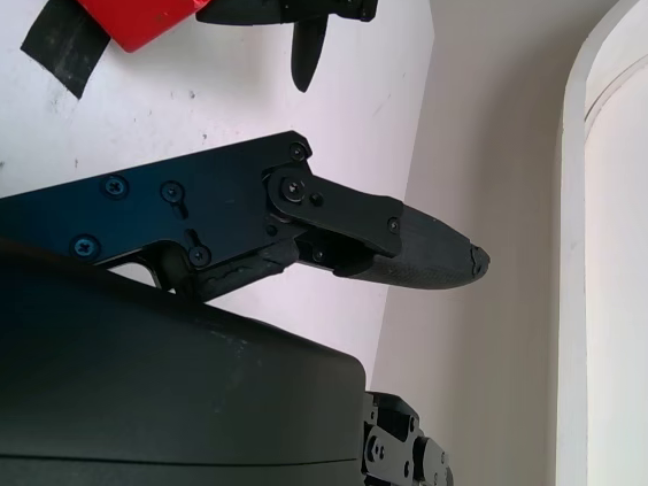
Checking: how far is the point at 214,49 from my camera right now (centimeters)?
Approximately 28.4 cm
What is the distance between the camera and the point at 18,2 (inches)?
Approximately 6.8 in
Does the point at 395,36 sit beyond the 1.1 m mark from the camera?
No
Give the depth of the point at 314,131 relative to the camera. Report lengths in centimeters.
Approximately 43.0 cm
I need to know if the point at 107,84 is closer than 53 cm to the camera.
Yes
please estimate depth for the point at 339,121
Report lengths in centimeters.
Approximately 48.8 cm
